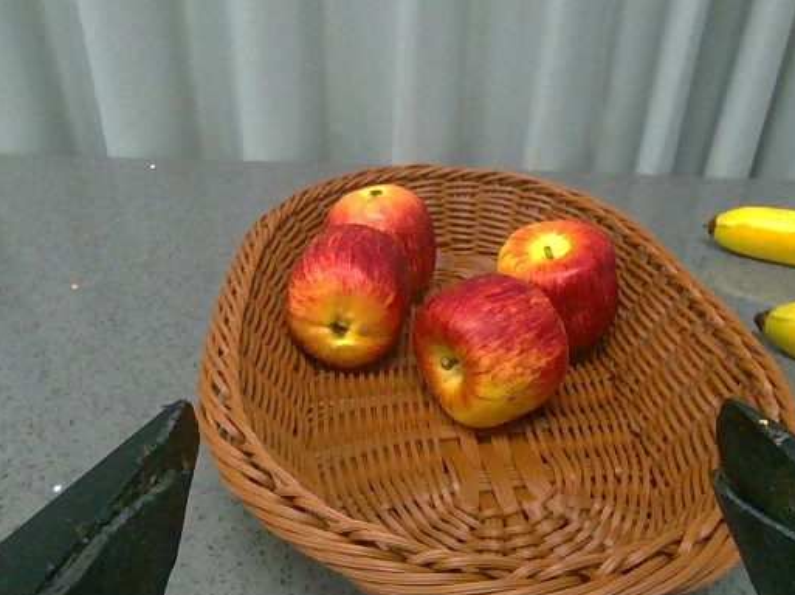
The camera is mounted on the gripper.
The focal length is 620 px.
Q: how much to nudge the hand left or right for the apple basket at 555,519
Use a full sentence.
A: Taken left-right from the claw, the apple basket is located 2.3 inches to the right.
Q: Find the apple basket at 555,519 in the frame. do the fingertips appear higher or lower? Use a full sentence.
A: In the frame, the fingertips appear higher than the apple basket at 555,519.
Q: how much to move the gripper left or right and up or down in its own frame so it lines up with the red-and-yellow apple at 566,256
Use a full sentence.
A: To line the gripper up with the red-and-yellow apple at 566,256 in its own frame, it should move 3.2 inches to the right and 3.0 inches down.
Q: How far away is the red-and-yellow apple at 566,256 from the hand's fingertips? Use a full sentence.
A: The red-and-yellow apple at 566,256 lies roughly 9.0 inches from the fingertips.
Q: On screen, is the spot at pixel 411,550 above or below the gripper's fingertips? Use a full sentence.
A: The spot at pixel 411,550 appears below the gripper's fingertips in the frame.
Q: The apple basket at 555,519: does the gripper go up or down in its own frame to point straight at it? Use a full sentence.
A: For pointing at the apple basket at 555,519, the required vertical shift in the gripper's own frame is down.
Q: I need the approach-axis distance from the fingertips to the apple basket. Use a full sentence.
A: The along-axis distance from the fingertips to the apple basket works out to 3.5 inches.
